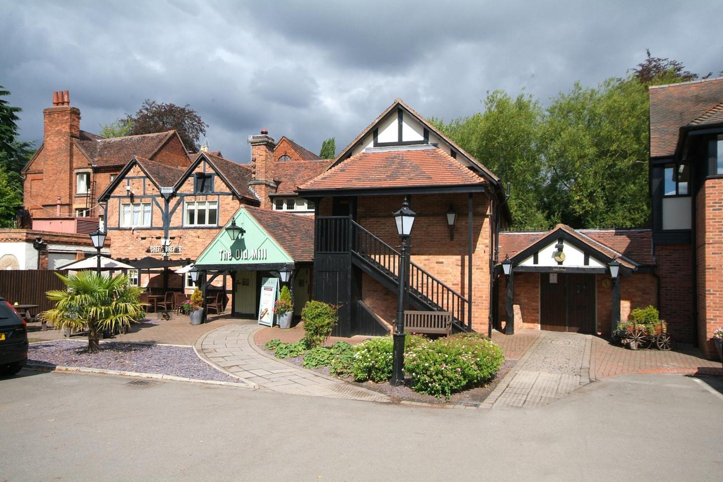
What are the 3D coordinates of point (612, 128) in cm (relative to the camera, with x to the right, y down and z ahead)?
(1358, -606, 2682)

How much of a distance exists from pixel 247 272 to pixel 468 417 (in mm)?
13913

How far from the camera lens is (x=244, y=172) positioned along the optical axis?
25.8 m

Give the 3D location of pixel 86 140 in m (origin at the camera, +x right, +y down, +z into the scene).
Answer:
(-18.40, -6.74, 33.32)

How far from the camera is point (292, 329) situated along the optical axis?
619 inches

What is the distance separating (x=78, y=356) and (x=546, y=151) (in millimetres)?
26239

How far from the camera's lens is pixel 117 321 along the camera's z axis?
11.2 m

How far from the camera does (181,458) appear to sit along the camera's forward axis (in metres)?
5.43

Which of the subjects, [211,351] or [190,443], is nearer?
[190,443]

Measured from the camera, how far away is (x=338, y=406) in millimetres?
7674

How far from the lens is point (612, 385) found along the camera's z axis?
9.18 meters

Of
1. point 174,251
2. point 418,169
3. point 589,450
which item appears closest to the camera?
point 589,450

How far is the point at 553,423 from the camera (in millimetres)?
6850

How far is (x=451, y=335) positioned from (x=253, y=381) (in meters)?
5.30

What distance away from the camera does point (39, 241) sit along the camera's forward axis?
22.6m

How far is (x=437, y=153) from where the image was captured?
1534 centimetres

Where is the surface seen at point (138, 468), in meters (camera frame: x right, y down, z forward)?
(-2.31, 2.36, 5.15)

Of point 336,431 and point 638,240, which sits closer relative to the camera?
point 336,431

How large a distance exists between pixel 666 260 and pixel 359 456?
13302mm

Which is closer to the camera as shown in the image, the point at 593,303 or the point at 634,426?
the point at 634,426

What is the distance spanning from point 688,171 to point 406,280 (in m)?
9.59

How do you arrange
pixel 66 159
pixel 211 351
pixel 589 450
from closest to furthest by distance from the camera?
pixel 589 450 < pixel 211 351 < pixel 66 159

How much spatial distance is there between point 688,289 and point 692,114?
5.64 metres
